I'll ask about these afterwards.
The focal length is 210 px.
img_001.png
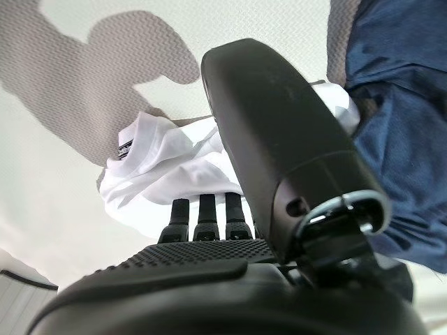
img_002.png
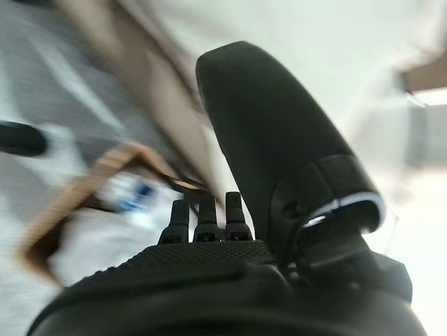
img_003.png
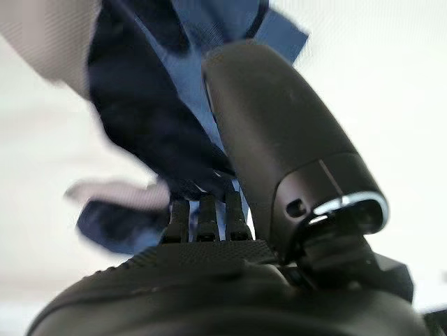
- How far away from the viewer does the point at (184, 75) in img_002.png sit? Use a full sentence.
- The camera's distance to the point at (184, 75) in img_002.png comes out to 18.0 inches.
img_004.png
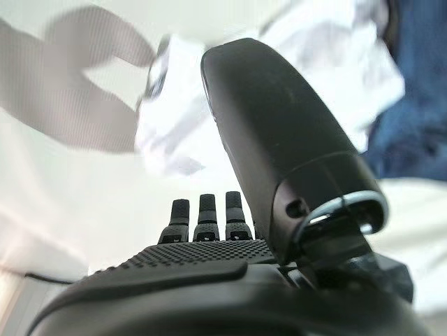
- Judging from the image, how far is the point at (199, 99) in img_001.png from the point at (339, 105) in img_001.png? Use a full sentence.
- The straight-line distance between the point at (199, 99) in img_001.png and the point at (339, 105) in img_001.png is 4.2 inches.
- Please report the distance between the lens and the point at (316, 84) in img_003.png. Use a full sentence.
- From the lens, the point at (316, 84) in img_003.png is about 8.7 inches away.
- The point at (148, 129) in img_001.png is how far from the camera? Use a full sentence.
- The point at (148, 129) in img_001.png lies at roughly 6.4 inches from the camera.
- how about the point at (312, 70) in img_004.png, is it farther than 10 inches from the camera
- no
